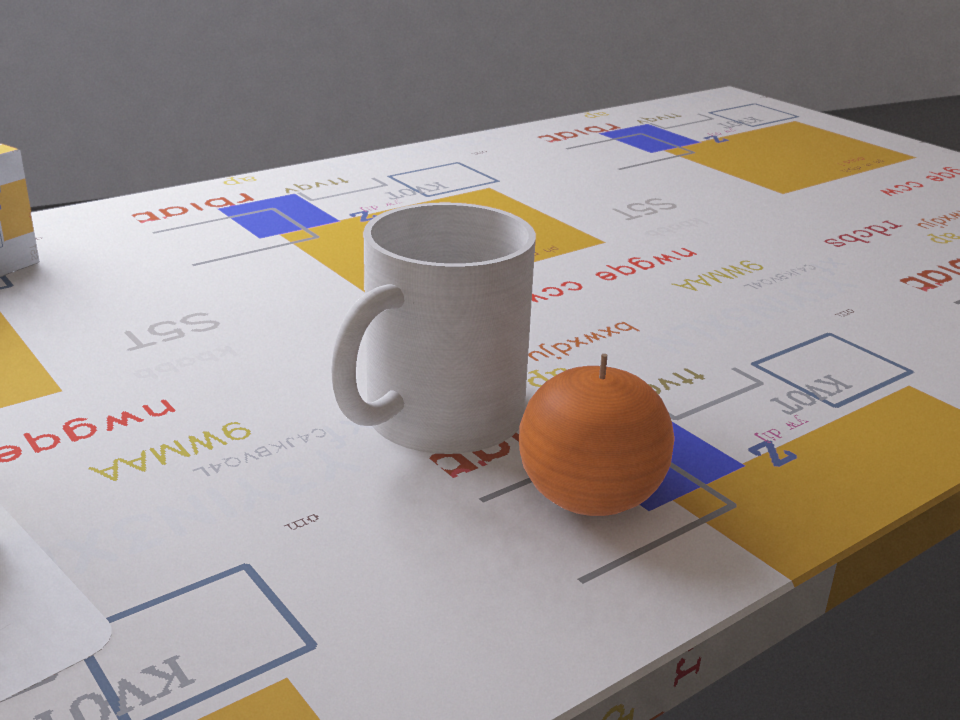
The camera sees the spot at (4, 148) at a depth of 602mm.
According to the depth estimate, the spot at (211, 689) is 345mm from the camera.
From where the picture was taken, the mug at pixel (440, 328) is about 441mm away.
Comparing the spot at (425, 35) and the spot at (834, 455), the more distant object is the spot at (425, 35).
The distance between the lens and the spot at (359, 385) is 521mm.
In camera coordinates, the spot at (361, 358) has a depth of 545mm.
